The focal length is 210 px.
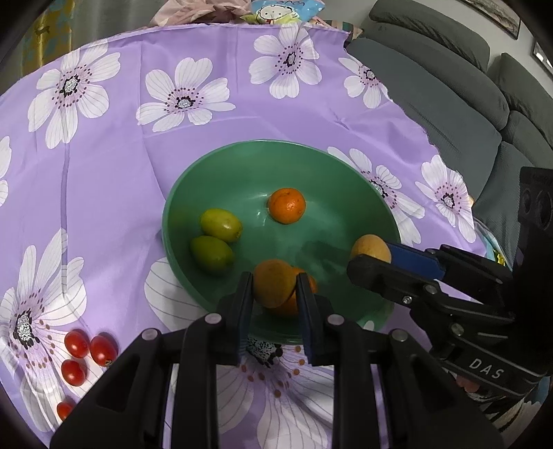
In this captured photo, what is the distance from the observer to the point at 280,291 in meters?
0.106

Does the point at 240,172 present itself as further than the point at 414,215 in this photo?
No

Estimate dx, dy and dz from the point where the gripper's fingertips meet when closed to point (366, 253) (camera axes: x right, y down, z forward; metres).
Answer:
(0.052, -0.019, -0.017)

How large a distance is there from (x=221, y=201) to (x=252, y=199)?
1.62 inches

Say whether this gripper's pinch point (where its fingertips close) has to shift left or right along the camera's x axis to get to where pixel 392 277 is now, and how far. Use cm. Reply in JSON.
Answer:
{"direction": "right", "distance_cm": 5.8}

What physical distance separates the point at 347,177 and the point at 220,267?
6.58 inches

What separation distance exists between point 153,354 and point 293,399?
123 millimetres

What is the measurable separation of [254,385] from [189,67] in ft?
1.944

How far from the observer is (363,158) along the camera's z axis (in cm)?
44.3

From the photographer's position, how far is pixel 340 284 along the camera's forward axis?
21.8cm

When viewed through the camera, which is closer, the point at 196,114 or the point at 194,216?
the point at 194,216

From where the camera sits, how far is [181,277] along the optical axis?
0.385ft

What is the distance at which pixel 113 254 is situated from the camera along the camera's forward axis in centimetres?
16.2

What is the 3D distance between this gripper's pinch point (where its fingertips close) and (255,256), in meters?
0.093

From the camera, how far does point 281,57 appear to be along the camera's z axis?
1.451 ft

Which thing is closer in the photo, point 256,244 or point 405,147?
point 256,244

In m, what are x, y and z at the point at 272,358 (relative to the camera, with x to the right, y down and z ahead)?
(-0.005, 0.117, 0.161)

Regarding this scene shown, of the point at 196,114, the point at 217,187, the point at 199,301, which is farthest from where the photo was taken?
the point at 196,114

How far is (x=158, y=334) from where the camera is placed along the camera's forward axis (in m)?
0.064

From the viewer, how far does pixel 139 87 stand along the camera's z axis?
0.317 meters

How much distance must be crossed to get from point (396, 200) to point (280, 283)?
0.358 m

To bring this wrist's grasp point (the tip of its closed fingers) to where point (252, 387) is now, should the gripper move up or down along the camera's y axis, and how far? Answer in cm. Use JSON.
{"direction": "down", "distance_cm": 8.4}

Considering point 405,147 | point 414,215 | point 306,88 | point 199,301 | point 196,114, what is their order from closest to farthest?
point 199,301
point 414,215
point 196,114
point 405,147
point 306,88

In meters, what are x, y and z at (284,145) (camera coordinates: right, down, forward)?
(0.008, -0.091, 0.230)

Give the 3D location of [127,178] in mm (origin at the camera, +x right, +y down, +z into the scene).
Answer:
(-212, -67, 240)

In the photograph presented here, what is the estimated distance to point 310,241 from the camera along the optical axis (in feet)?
0.811

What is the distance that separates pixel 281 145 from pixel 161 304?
0.669ft
